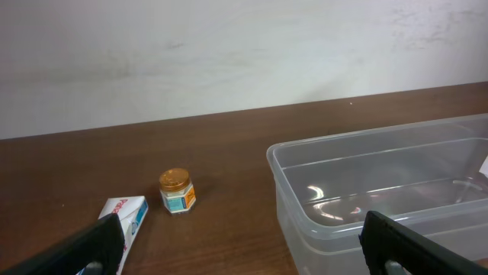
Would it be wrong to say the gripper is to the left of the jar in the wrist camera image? yes
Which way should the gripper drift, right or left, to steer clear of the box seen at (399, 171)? left
